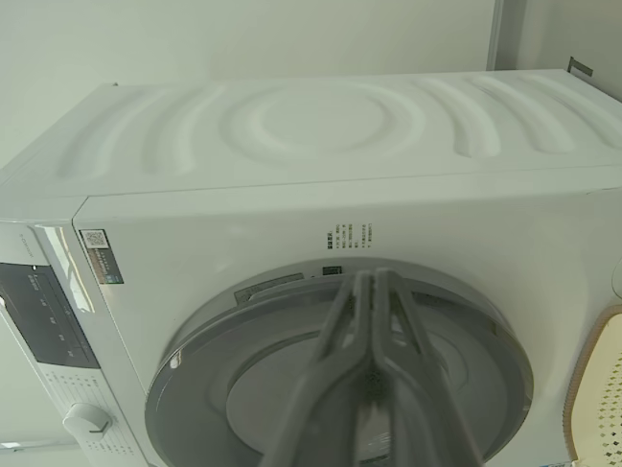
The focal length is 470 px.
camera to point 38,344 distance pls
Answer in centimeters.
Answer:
approx. 48.9 centimeters
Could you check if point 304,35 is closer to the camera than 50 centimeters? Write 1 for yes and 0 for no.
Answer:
0
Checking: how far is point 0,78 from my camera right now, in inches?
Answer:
approx. 37.4 inches
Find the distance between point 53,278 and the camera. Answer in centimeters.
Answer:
approx. 43.7 centimeters
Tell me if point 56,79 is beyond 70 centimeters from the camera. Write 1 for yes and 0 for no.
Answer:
1
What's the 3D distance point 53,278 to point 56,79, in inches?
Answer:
approx. 26.1 inches
